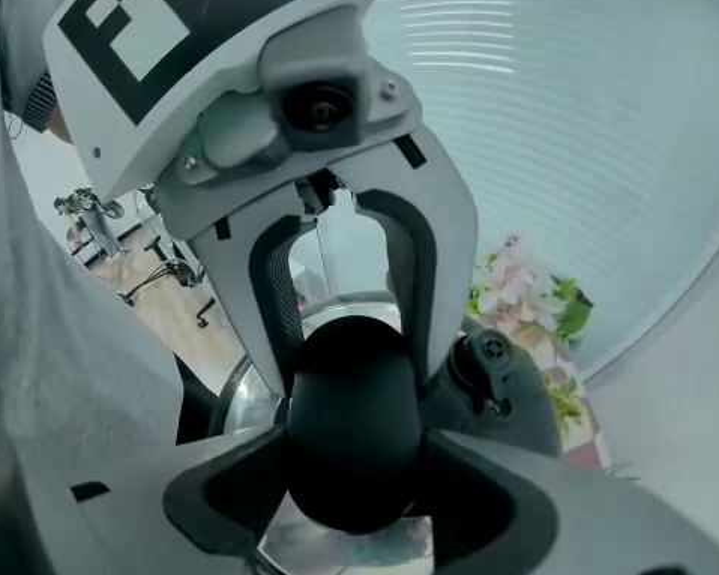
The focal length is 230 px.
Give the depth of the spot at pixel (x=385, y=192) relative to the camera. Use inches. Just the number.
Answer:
3.7
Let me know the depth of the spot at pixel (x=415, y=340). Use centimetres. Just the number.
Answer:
10.8
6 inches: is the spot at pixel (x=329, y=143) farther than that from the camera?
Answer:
No
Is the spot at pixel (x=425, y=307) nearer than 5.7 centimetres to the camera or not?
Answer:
No
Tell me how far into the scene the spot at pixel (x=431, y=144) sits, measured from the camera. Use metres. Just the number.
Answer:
0.090
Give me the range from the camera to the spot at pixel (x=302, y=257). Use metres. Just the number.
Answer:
1.085
